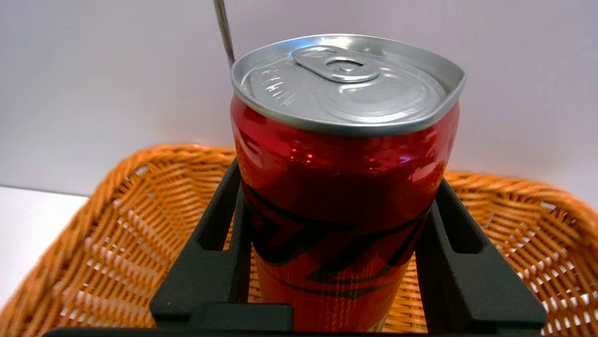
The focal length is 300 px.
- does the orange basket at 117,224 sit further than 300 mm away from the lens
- no
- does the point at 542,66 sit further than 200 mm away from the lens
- no
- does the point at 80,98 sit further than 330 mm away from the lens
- no
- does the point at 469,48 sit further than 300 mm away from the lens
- no
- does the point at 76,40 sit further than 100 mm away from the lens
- yes
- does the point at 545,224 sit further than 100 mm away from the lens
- yes
